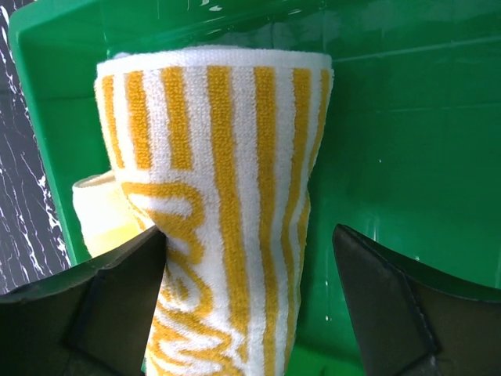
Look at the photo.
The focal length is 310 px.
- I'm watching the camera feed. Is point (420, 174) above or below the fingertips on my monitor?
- Point (420, 174) appears above the fingertips in the picture.
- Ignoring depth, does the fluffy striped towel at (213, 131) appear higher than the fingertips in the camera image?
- Yes.
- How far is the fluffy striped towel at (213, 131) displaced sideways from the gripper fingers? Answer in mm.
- About 12mm to the left.
